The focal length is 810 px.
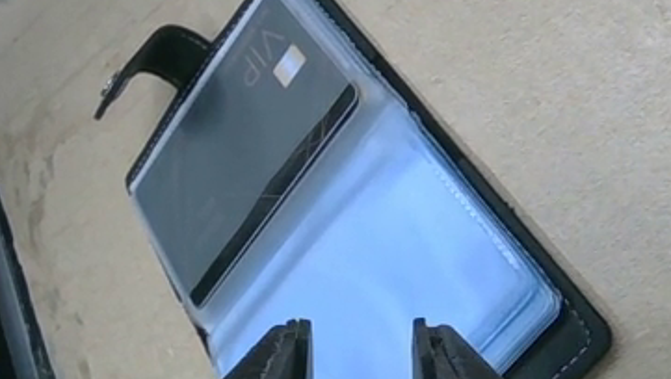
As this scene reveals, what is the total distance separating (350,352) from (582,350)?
0.218ft

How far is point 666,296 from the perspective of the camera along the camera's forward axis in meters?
0.167

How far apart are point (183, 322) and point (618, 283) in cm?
14.8

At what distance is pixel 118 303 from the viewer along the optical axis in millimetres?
293

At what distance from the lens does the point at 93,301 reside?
303 millimetres

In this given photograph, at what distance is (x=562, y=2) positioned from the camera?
0.191 m

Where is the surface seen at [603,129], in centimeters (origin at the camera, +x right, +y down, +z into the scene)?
(6.1, -1.4, 18.1)

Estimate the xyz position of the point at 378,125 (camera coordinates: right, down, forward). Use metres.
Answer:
(0.012, -0.017, 0.216)

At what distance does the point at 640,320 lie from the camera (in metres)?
0.170

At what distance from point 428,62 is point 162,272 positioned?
0.399 ft

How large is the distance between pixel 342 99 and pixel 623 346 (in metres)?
0.099

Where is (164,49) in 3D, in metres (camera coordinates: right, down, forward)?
(-0.057, -0.047, 0.272)

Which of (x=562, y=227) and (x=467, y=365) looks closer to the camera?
(x=467, y=365)

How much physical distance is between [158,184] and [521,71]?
0.439ft

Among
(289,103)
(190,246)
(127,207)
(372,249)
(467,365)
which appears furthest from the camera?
(127,207)

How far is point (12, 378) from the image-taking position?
13.25 inches

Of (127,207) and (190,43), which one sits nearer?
(190,43)

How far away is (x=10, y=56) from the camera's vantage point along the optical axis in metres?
0.371

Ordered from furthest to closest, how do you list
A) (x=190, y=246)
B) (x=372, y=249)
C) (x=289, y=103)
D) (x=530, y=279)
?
1. (x=190, y=246)
2. (x=289, y=103)
3. (x=372, y=249)
4. (x=530, y=279)

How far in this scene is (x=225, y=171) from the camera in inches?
9.86

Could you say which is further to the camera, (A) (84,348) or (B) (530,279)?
(A) (84,348)

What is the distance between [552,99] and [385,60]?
0.176ft

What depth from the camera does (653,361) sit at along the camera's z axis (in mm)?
167
